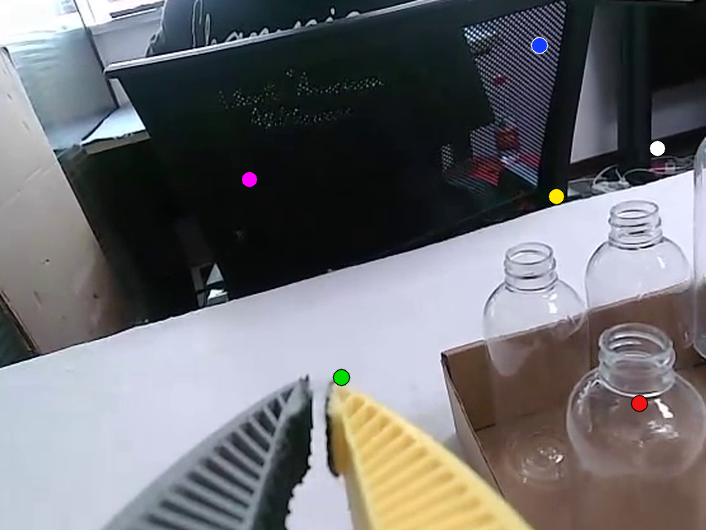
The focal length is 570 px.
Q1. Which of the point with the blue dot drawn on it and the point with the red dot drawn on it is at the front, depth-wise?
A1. The point with the red dot drawn on it.

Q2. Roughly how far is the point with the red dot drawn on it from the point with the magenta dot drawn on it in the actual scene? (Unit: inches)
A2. 22.5 inches.

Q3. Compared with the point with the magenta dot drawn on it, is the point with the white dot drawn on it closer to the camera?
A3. No.

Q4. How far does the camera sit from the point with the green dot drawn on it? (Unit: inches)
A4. 15.3 inches.

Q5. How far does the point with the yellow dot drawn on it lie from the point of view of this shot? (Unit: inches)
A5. 31.2 inches.

